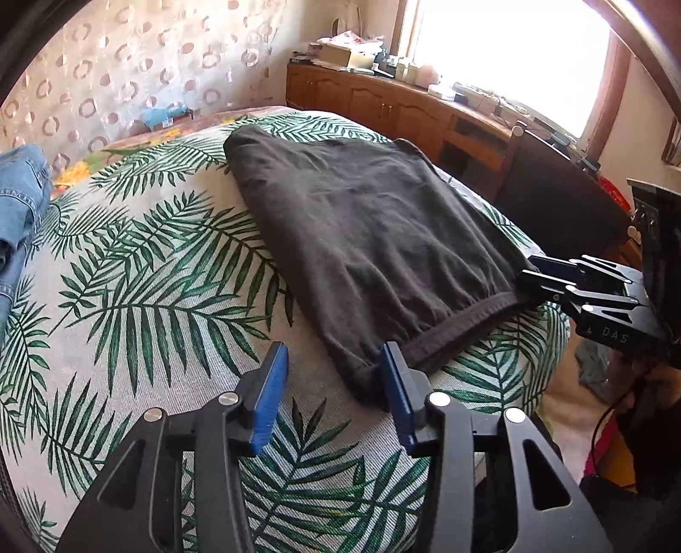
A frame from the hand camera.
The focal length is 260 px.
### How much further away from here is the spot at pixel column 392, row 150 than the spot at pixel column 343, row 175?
5 cm

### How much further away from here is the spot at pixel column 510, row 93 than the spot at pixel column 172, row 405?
84 cm

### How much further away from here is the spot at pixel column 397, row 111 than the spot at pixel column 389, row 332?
102 cm

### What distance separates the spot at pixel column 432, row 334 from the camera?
13 cm

